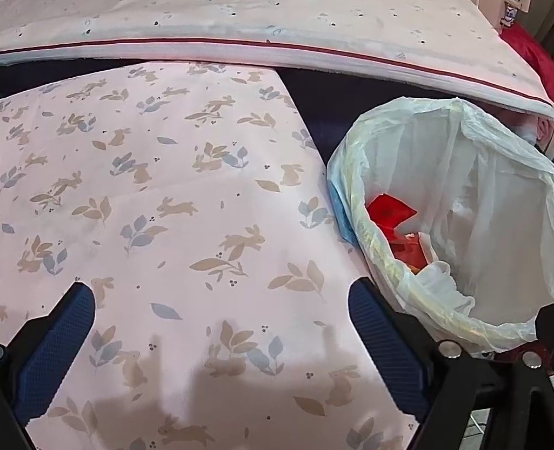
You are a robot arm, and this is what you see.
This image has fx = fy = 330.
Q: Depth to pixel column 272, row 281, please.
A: 0.21 m
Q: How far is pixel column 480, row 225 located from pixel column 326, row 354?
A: 0.29 m
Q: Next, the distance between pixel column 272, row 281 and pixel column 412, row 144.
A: 0.23 m
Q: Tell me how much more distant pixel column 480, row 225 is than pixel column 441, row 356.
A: 0.28 m
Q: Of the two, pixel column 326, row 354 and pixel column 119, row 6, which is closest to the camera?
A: pixel column 326, row 354
